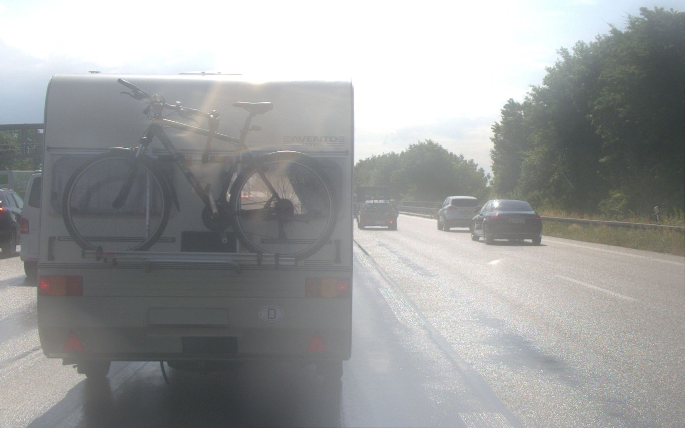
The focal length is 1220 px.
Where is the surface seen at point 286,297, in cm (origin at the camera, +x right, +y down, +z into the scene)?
(-35, 58, 809)

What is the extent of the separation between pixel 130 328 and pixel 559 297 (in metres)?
12.0

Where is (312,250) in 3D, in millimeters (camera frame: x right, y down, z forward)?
(-185, 269, 8114)

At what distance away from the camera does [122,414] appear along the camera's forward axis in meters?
8.21

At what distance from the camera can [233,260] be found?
8.00m

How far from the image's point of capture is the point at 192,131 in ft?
26.3

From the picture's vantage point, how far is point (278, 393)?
8098mm

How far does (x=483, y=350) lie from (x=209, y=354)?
4574mm

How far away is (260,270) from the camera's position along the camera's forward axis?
780 centimetres

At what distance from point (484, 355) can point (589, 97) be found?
44205 millimetres

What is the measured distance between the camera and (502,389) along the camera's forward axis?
9.69 metres

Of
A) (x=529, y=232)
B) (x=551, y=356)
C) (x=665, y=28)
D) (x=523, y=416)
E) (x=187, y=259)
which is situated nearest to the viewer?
(x=187, y=259)

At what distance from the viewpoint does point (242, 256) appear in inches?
314

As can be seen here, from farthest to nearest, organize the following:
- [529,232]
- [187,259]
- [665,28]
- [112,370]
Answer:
1. [665,28]
2. [529,232]
3. [112,370]
4. [187,259]

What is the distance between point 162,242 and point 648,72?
135 ft

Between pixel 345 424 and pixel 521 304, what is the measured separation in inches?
393

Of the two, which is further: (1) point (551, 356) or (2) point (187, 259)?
(1) point (551, 356)

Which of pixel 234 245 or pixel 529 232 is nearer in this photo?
pixel 234 245

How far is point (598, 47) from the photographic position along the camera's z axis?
65.6 meters

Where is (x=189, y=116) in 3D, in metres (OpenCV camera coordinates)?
(-0.96, -0.60, 7.82)

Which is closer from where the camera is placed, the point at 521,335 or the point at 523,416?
the point at 523,416

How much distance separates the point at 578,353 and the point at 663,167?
132ft

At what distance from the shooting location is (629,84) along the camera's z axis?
47470mm
